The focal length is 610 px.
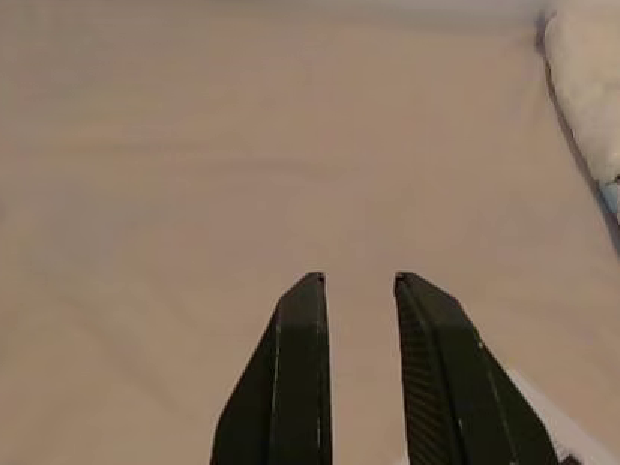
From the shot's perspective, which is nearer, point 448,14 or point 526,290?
point 526,290

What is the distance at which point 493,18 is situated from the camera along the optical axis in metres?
0.849

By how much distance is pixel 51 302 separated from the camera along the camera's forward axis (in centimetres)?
46.2

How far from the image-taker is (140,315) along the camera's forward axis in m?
0.456

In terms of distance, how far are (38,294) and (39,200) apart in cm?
11.4

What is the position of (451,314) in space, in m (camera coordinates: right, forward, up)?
(0.021, 0.090, -0.012)

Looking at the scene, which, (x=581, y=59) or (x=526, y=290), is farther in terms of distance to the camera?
(x=581, y=59)

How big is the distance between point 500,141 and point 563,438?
35.7cm

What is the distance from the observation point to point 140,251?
504mm

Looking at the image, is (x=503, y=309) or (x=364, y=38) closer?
(x=503, y=309)

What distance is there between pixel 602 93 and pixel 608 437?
0.401 metres

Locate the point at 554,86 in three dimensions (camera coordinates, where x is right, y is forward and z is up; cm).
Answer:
(28.7, 71.3, 17.2)

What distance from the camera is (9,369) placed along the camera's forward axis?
41.7 cm

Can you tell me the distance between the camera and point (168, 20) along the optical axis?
81.6 centimetres

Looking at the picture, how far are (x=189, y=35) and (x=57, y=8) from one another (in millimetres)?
197

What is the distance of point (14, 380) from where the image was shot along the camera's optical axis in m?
0.411

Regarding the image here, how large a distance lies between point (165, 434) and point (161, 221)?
20.3cm

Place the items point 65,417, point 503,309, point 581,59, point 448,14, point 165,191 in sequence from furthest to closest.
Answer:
point 448,14, point 581,59, point 165,191, point 503,309, point 65,417

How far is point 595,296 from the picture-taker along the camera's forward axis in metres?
0.495

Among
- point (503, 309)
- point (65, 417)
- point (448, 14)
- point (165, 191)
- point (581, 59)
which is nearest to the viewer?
point (65, 417)

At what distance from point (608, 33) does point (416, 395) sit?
2.556 ft

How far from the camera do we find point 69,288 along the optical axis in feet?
1.545

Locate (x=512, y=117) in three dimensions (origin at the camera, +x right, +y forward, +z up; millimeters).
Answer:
(228, 685, 129)
